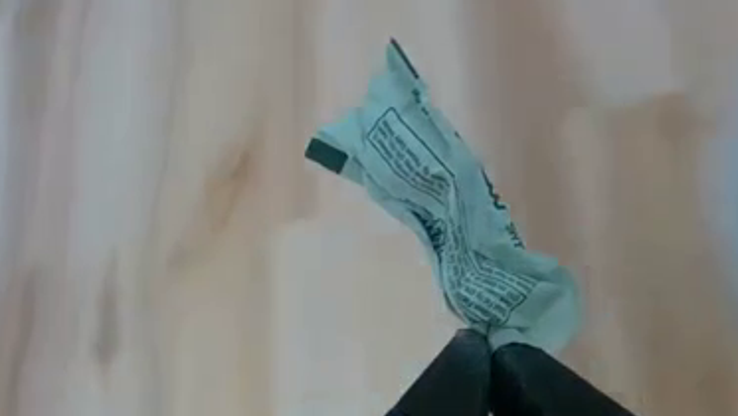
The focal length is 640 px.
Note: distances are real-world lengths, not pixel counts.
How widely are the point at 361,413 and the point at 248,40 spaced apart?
187 millimetres

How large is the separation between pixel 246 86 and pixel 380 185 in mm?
213

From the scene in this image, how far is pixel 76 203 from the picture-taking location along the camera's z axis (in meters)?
0.327

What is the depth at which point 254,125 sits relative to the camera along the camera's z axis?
305 mm

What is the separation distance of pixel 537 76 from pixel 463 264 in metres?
0.175

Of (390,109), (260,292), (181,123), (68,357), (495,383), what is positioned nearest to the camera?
(495,383)

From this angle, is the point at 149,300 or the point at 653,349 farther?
the point at 149,300

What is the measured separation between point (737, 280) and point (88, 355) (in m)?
0.270

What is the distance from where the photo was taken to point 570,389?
0.256ft

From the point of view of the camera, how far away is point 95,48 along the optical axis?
358mm

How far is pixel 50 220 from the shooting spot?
12.95 inches

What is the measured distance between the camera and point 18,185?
344mm

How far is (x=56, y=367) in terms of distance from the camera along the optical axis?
0.299 metres

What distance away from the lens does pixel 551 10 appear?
10.70 inches

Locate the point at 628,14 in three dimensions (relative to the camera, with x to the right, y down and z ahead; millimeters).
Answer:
(107, -80, 259)

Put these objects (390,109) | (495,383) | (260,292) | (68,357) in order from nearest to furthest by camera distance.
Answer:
(495,383) → (390,109) → (260,292) → (68,357)

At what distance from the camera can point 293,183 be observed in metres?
0.287

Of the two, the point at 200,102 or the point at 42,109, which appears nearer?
the point at 200,102

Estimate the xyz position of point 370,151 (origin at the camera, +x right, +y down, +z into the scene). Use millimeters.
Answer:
(1, -10, 118)

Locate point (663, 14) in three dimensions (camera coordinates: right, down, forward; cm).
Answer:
(12.0, -7.8, 25.3)

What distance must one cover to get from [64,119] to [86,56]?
0.121 feet

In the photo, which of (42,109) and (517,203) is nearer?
(517,203)
